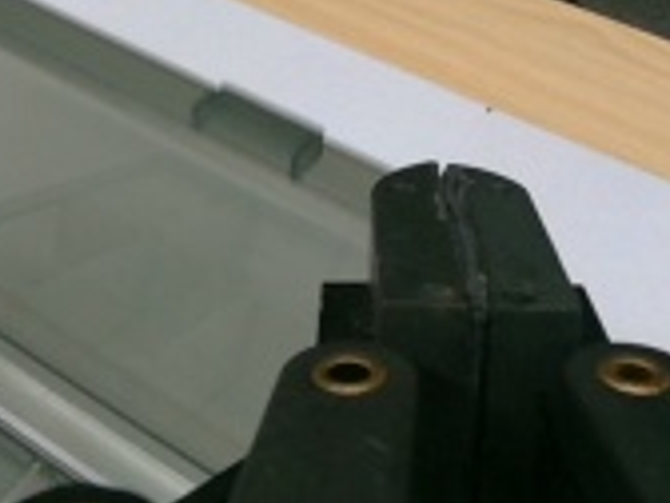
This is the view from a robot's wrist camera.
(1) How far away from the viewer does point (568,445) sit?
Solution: Approximately 2.8 inches
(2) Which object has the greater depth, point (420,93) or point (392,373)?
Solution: Point (420,93)
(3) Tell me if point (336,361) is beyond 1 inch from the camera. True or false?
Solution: True
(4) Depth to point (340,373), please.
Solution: Approximately 2.9 inches
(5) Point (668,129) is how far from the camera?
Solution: Approximately 14.5 inches
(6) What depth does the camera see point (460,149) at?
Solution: Approximately 13.5 inches
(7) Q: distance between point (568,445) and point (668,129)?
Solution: Approximately 13.0 inches
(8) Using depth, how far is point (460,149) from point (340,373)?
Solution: Approximately 11.0 inches
